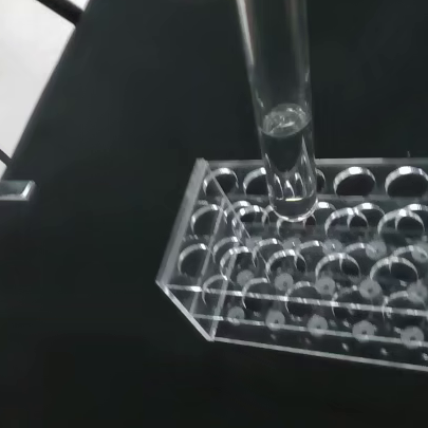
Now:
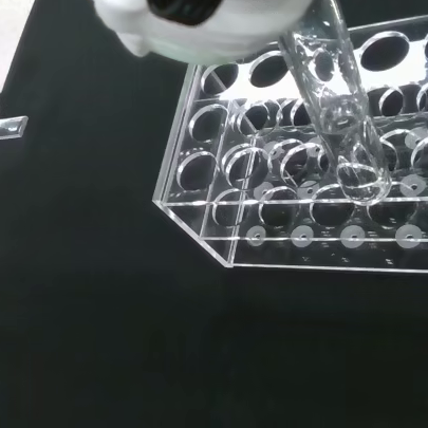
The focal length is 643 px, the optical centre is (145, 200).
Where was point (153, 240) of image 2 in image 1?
[144, 309]
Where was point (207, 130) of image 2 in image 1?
[206, 227]
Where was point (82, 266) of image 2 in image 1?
[77, 326]
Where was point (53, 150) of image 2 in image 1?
[57, 216]
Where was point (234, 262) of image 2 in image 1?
[214, 336]
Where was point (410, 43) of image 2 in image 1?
[375, 181]
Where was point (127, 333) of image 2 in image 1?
[114, 391]
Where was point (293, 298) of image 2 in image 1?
[263, 374]
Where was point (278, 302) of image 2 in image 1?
[250, 377]
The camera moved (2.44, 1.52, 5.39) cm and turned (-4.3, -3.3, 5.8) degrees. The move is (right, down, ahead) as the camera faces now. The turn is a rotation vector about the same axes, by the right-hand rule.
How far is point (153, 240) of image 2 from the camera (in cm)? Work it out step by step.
Same point in image 1: (144, 309)
Lens distortion: small
Corrected for the turn = (144, 309) rotated by (4.3, 3.3, -5.8) degrees = (189, 258)
Parallax in x = 189 - 153 = 36 px
Pixels from centre = 189 - 145 = 44 px
Depth = (focal length · move right - pixels from centre · move ahead) / parallax = (643 · 2.44 - 44 · 5.39) / 36 = (1568.92 - 237.16) / 36 = 1331.76 / 36 = 37.0 cm
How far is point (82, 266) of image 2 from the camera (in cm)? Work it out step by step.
Same point in image 1: (77, 326)
Lens distortion: small
Corrected for the turn = (77, 326) rotated by (4.3, 3.3, -5.8) degrees = (125, 280)
Parallax in x = 125 - 82 = 43 px
Pixels from centre = 125 - 145 = -20 px
Depth = (focal length · move right - pixels from centre · move ahead) / parallax = (643 · 2.44 - (-20) · 5.39) / 43 = (1568.92 - (-107.8)) / 43 = 1676.72 / 43 = 39.0 cm
